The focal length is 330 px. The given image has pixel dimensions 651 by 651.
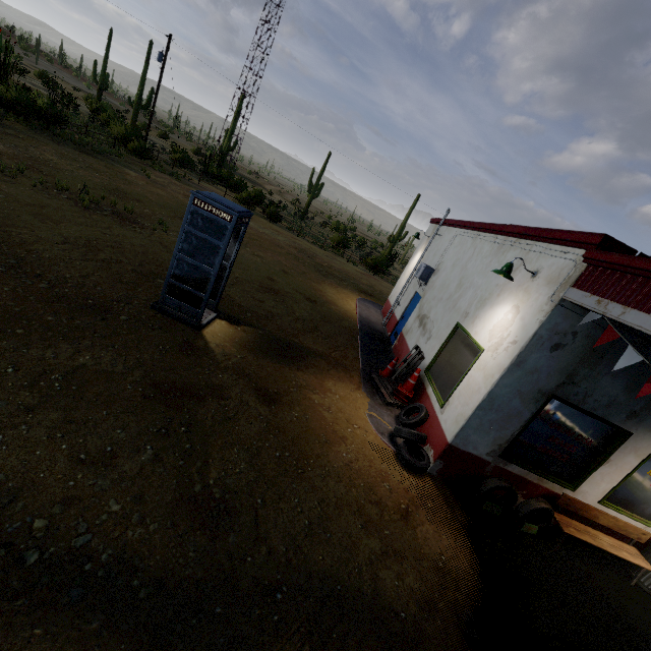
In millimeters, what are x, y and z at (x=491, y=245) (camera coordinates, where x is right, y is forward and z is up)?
(4239, 8297, 2035)

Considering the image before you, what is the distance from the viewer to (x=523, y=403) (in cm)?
587

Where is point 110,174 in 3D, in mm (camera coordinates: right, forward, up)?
(-10699, 16188, 7512)

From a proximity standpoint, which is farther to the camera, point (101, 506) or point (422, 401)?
point (422, 401)

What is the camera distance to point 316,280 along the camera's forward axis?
16469 mm

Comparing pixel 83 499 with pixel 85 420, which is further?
pixel 85 420

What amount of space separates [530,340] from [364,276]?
20421 millimetres

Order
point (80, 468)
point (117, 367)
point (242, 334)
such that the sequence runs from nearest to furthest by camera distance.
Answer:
point (80, 468) < point (117, 367) < point (242, 334)

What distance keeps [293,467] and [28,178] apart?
42.0ft

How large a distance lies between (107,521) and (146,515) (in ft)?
1.19

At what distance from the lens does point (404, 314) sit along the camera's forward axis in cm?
1294

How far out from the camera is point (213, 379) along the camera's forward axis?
6.00 m

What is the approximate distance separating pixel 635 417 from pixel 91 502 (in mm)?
8306

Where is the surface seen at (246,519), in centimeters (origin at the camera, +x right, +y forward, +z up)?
(-96, 398, -237)

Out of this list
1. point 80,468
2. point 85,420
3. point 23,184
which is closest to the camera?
point 80,468

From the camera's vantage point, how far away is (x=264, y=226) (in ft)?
82.2

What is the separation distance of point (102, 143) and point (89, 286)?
921 inches

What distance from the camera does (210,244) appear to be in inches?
262

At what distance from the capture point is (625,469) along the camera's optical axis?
20.2 feet

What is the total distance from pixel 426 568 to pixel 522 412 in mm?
3145

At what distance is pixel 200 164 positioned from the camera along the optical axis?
1972 inches

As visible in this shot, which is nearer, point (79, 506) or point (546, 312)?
point (79, 506)

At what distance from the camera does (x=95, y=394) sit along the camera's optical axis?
4547 mm
